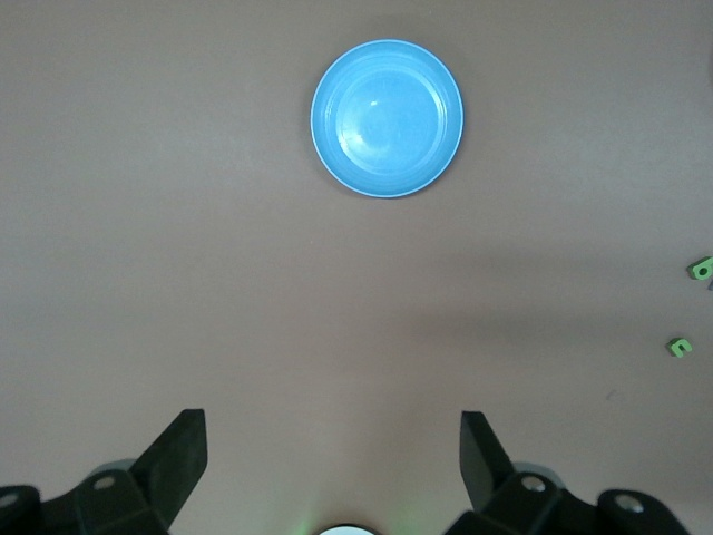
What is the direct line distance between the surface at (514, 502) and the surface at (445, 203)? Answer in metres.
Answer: 0.53 metres.
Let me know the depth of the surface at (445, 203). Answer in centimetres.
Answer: 60 centimetres.
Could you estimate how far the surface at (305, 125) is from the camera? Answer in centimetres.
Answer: 59 centimetres.
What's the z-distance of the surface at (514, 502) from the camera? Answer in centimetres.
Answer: 10 centimetres.
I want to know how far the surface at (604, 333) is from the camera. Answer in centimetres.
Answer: 63 centimetres.
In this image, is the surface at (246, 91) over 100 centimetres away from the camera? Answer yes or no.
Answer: No.
